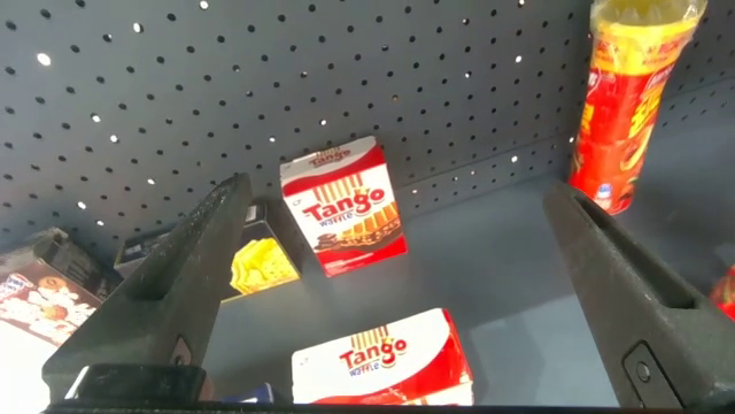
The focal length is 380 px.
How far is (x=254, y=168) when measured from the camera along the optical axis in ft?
1.248

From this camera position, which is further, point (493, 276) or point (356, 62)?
point (493, 276)

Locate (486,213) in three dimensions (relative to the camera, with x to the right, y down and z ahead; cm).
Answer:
(14.4, 0.4, 45.3)

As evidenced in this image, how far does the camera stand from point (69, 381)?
6.1cm

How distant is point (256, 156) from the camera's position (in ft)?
1.220

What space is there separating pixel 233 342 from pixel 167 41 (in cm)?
29.3

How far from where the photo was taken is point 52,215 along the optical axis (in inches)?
14.07

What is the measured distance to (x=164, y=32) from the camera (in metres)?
0.281

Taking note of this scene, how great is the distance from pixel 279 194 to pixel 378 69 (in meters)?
0.164

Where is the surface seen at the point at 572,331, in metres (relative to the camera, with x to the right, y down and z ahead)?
(0.187, 0.110, 0.341)

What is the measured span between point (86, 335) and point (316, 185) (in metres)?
0.280

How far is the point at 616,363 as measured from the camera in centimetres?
8.6

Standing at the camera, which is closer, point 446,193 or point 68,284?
point 68,284

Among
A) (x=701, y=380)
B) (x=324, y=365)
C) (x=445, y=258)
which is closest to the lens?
(x=701, y=380)

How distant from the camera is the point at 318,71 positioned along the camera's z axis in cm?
33.0

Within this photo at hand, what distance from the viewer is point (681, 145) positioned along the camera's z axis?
47.3 cm

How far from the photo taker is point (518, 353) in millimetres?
338

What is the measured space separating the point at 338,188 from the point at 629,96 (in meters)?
0.256

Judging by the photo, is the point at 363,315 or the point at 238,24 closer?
the point at 238,24

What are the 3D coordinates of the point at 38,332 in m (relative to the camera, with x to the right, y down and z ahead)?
(-0.336, 0.127, 0.390)

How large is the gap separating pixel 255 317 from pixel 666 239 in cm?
44.0

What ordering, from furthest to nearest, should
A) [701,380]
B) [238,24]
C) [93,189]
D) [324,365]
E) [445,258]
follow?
[445,258] > [93,189] > [238,24] > [324,365] > [701,380]

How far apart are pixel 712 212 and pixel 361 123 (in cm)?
38.2
